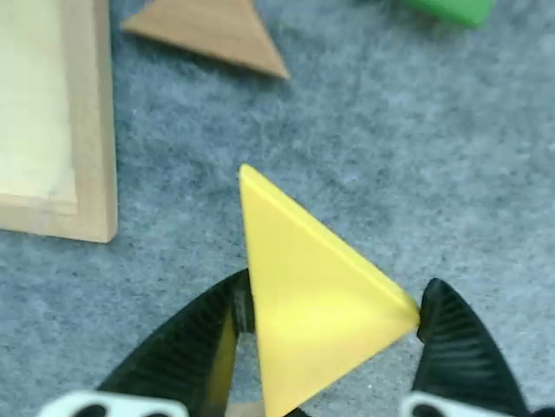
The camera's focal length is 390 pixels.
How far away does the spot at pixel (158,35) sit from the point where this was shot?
108 mm.
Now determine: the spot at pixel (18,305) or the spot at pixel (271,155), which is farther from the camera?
The spot at pixel (18,305).
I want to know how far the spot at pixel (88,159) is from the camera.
122 mm.
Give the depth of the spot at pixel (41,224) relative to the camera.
132 mm.
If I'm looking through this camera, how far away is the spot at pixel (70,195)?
131 mm.
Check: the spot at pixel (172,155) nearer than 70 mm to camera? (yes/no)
No.
